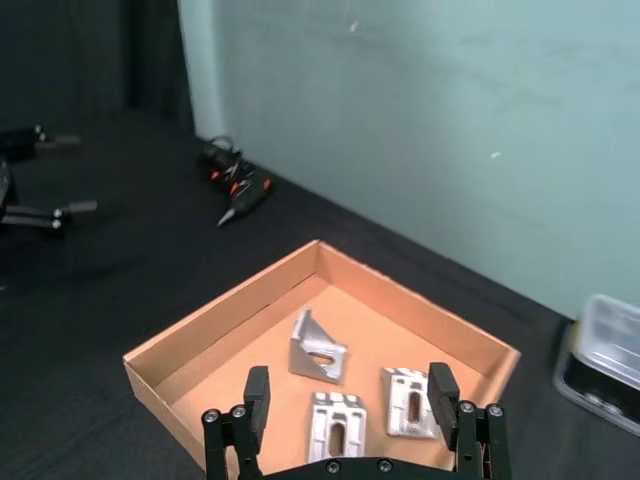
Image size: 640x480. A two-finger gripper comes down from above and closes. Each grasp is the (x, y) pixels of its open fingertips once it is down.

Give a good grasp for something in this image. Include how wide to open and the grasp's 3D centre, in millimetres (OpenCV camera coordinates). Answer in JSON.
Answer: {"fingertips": [[276, 371], [347, 339]], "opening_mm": 65, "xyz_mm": [-4, 89, 307]}

